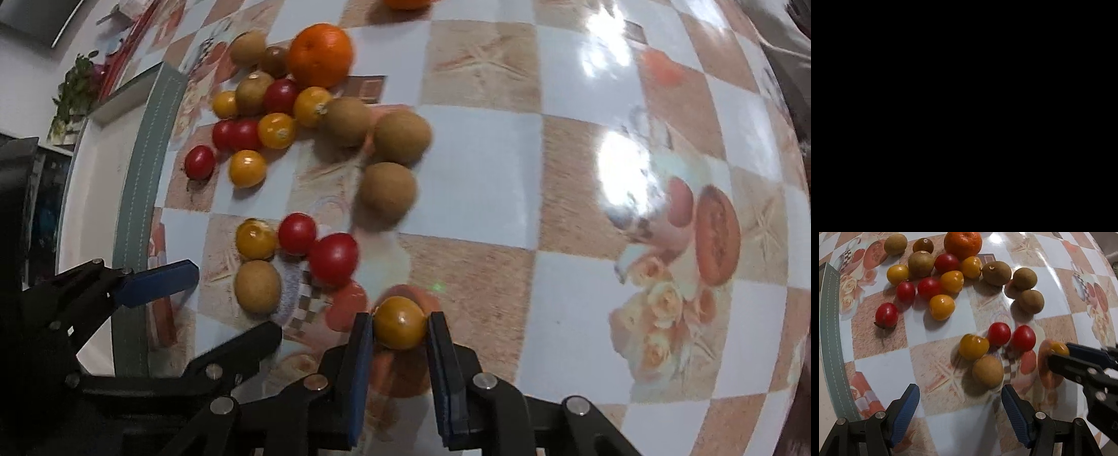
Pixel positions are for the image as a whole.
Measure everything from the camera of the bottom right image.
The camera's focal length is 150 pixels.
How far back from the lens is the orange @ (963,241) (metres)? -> about 0.107 m
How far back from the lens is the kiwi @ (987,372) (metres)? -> about 0.106 m
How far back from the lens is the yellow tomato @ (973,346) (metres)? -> about 0.110 m
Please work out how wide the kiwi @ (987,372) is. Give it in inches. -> about 1.0 in
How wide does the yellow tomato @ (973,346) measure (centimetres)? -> about 2.3 cm
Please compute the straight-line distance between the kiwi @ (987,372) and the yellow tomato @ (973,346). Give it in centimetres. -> about 2.2 cm
